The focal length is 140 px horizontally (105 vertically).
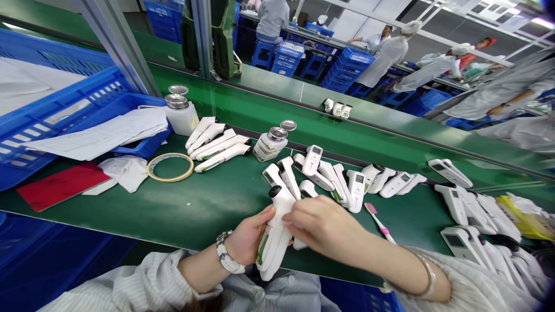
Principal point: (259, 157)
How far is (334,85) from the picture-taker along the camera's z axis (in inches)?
90.80

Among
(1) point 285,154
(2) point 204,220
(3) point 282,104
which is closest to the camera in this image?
(2) point 204,220

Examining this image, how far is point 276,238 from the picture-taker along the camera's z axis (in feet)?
0.654

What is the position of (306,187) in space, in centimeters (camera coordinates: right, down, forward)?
(10.8, 9.2, 31.5)

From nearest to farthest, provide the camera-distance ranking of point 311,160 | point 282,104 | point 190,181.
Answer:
point 190,181 → point 311,160 → point 282,104

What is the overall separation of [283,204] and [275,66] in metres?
2.775

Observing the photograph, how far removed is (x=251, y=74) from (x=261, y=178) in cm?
80.2

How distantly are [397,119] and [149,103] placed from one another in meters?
1.562

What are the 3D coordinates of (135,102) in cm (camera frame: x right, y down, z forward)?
(-32.3, -18.8, 35.1)

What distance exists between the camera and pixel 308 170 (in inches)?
12.54

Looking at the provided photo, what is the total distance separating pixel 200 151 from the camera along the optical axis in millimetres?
314

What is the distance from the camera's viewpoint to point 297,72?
273.8 cm

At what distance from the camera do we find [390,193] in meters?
0.384

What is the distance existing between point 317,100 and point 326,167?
555mm

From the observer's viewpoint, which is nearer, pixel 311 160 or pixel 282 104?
pixel 311 160

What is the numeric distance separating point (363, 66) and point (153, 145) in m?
2.823

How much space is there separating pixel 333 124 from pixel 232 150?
0.523 meters

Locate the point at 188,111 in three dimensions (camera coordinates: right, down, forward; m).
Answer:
(-0.155, -0.131, 0.292)

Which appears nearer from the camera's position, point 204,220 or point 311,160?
point 204,220

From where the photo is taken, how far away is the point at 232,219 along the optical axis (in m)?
0.270

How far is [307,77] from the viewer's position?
106.54 inches

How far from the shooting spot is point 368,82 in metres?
2.318

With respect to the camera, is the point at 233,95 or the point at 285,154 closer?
the point at 285,154
